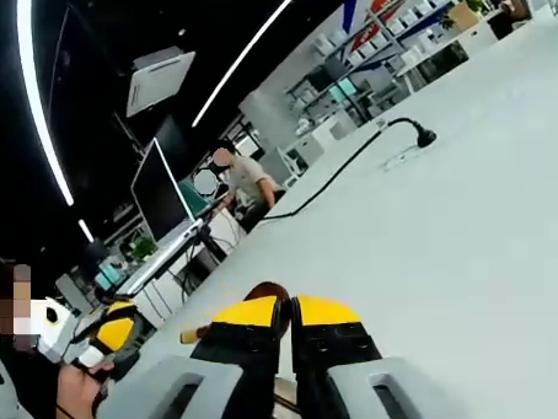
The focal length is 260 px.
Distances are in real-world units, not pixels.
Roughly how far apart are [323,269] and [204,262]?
2297 mm

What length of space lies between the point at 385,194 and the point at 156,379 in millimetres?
350

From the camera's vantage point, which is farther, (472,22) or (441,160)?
(472,22)

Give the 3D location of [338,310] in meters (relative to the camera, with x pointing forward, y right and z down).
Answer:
(0.093, 0.022, 0.039)

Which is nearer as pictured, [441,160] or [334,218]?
[441,160]

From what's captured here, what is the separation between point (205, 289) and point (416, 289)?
1.571 feet

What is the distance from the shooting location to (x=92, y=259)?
10.866 ft

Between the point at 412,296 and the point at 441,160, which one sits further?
the point at 441,160

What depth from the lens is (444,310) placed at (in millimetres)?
135

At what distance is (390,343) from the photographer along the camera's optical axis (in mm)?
146

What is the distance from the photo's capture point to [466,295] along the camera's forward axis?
12.8 centimetres

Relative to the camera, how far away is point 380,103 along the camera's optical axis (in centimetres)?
399.6

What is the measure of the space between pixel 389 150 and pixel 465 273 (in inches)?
15.86

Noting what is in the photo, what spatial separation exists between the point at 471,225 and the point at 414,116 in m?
0.494

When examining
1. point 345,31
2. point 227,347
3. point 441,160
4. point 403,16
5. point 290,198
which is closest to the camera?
point 227,347

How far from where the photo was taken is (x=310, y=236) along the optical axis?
414 millimetres

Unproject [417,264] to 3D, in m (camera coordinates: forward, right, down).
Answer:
(0.190, 0.113, 0.049)

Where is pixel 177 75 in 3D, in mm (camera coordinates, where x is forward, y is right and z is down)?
(2879, -1351, -1710)

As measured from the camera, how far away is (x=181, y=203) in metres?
0.605

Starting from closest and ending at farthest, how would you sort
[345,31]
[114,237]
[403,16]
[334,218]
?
[334,218]
[403,16]
[345,31]
[114,237]

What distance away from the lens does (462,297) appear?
12.9 cm

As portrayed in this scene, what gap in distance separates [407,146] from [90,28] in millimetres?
782

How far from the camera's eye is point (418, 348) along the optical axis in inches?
4.96
